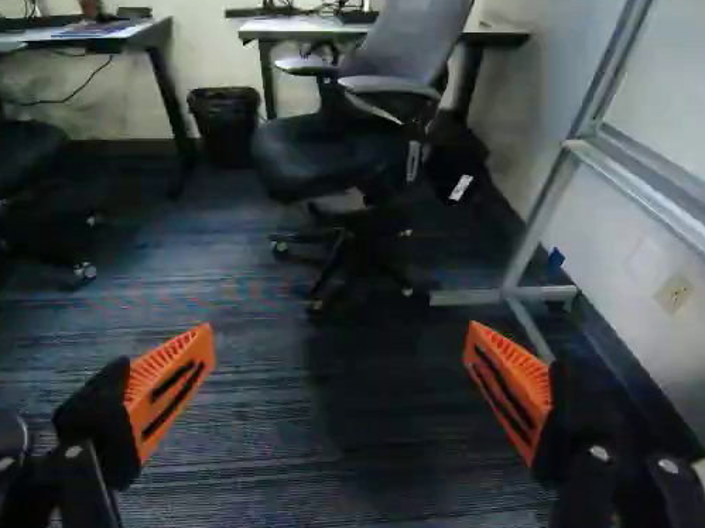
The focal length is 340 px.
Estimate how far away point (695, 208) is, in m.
0.56
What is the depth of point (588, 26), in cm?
114.4
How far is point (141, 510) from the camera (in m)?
0.79
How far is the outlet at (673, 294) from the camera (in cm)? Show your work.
True span ≈ 10.0 cm
Edge pixels: (661, 307), (689, 279)
Span in pixels = √((689 − 661)² + (307 − 279)²) = 40 px
Distance from the camera = focal length × true span ÷ span in pixels = 340 × 10.0 ÷ 40 = 85.0 cm
